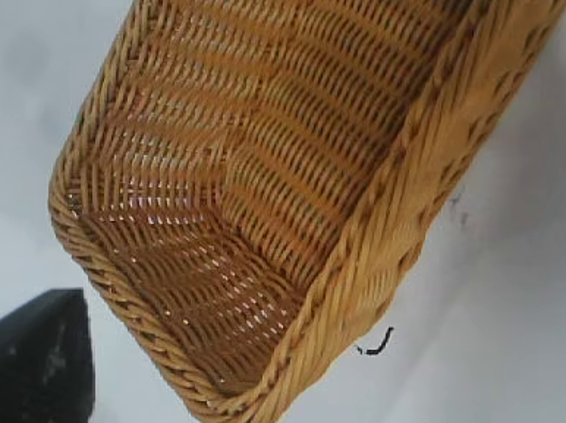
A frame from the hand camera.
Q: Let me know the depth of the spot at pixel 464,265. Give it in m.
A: 0.342 metres
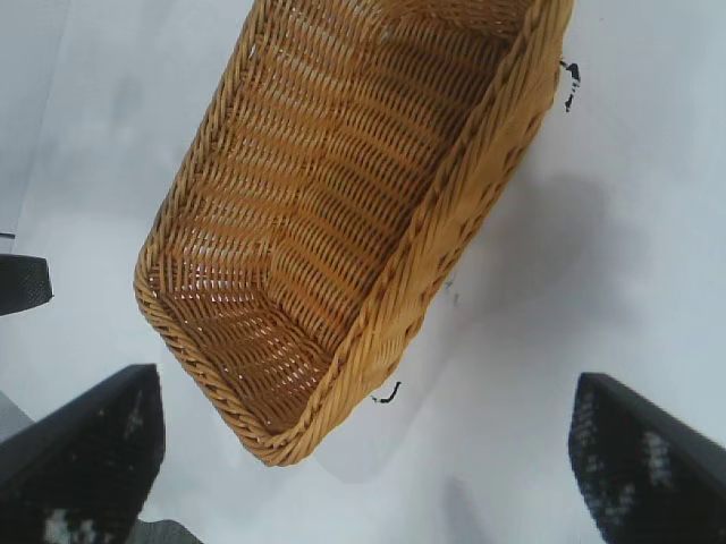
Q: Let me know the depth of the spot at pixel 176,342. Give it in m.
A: 0.349 metres
